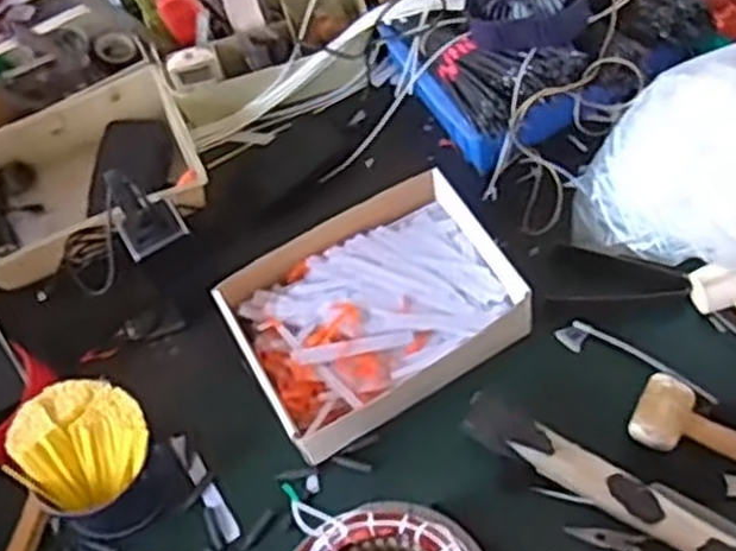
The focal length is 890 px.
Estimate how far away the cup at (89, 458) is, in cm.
76.0
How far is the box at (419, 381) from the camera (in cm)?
84.7
